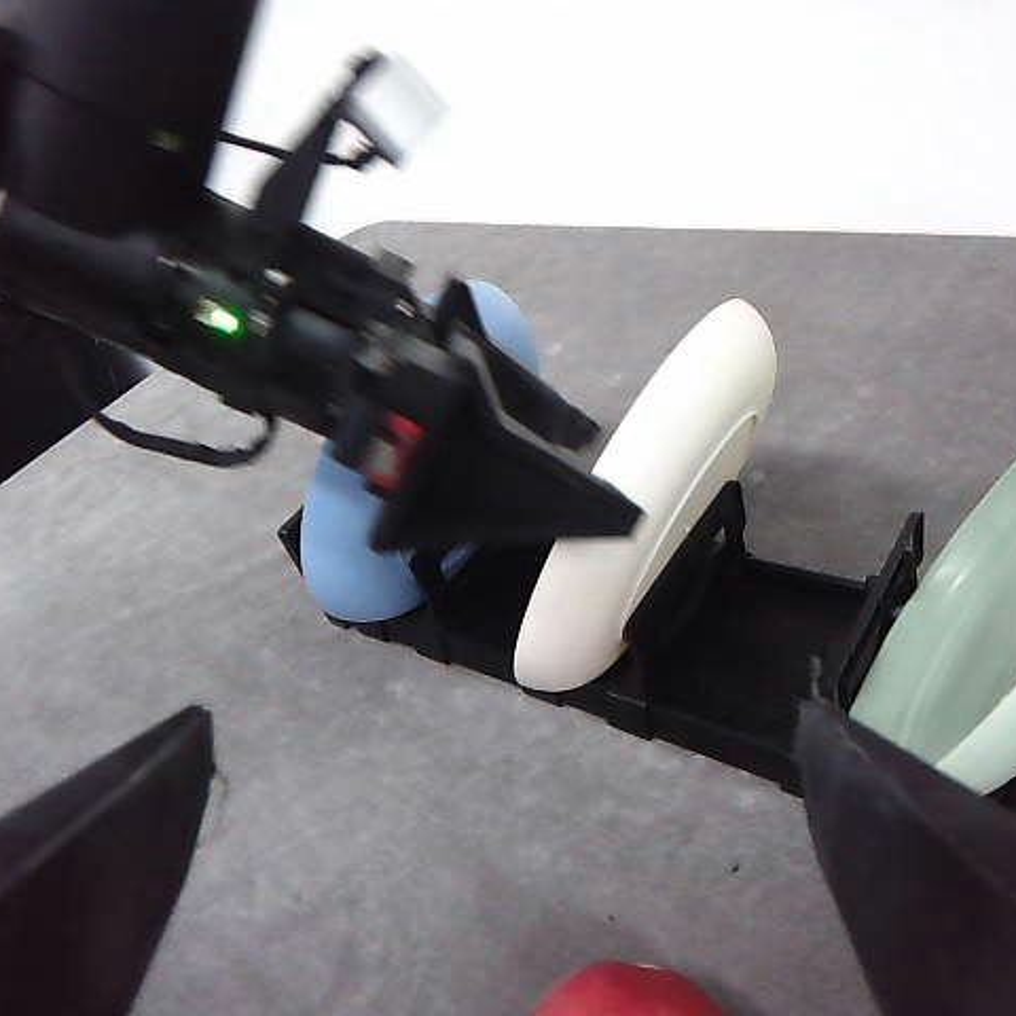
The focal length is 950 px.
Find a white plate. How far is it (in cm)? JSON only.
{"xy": [680, 445], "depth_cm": 32.0}
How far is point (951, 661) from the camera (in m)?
0.41
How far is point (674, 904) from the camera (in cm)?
39.7
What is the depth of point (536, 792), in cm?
45.6
